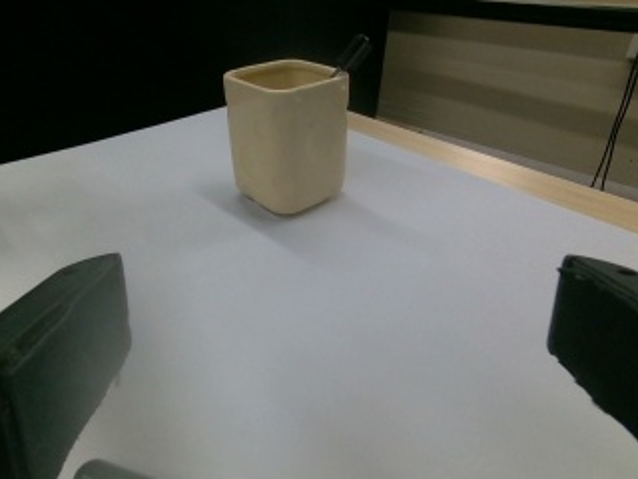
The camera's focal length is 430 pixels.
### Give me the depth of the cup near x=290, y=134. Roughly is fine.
~33 centimetres.

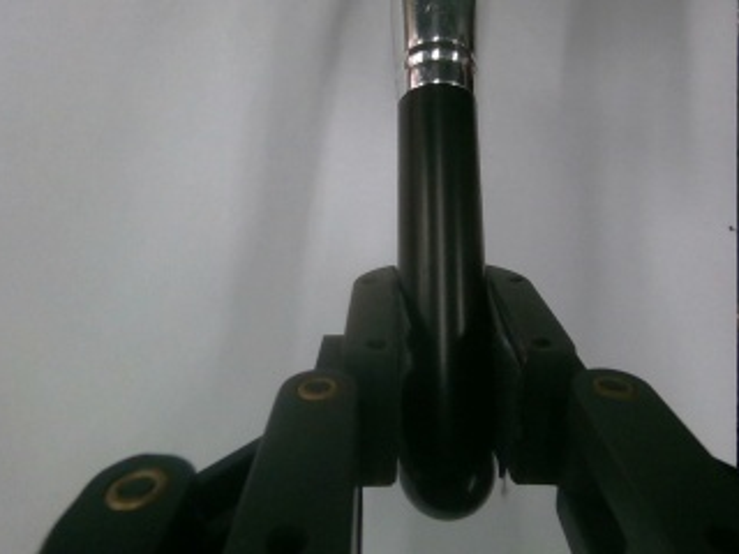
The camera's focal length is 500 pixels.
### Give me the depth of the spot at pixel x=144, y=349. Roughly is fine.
~15 centimetres.

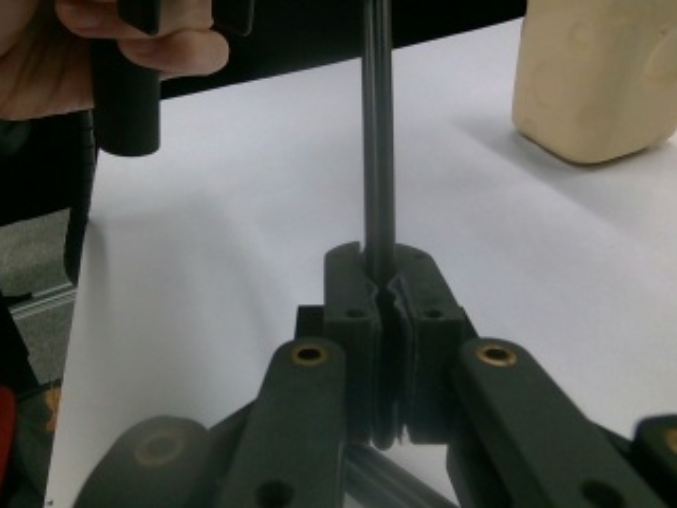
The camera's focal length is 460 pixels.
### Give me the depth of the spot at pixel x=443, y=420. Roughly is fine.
~8 centimetres.

